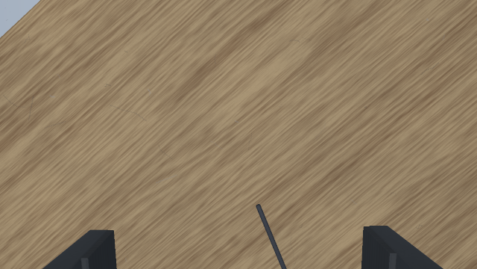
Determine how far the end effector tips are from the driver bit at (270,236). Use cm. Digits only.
7.2
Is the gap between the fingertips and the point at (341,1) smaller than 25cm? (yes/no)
Yes.
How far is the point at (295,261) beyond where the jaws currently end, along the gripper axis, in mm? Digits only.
67
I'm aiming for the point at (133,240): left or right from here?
left
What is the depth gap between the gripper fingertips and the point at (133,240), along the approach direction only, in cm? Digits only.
6.3
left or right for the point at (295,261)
right
